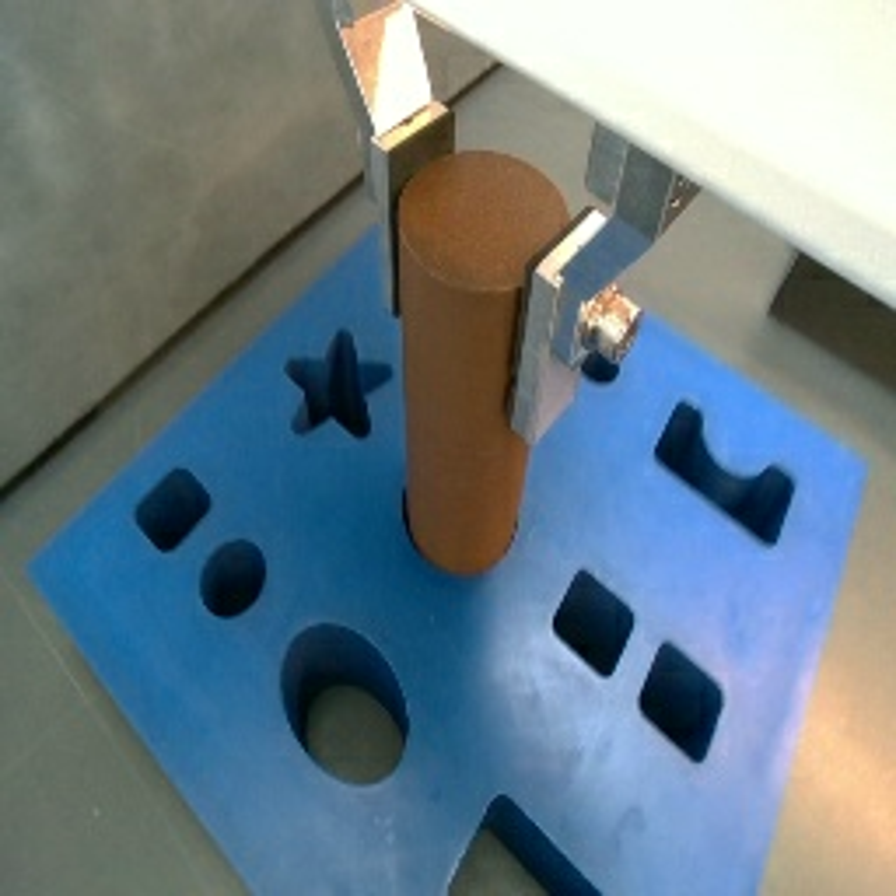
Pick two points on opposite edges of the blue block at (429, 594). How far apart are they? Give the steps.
True size: about 25.2 cm
Endpoints: (89, 504), (806, 694)
Size in pixels = sqrt((806 - 89)^2 + (694 - 504)^2) = 742 px
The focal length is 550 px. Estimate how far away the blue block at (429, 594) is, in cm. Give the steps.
Depth = focal length * true size / size in pixels = 550 * 25.2 / 742 = 18.7 cm
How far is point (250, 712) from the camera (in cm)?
16.8
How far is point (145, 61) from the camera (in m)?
0.280
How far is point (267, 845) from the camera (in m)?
0.152
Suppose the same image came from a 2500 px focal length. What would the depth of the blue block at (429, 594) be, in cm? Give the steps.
Depth = focal length * true size / size in pixels = 2500 * 25.2 / 742 = 84.9 cm
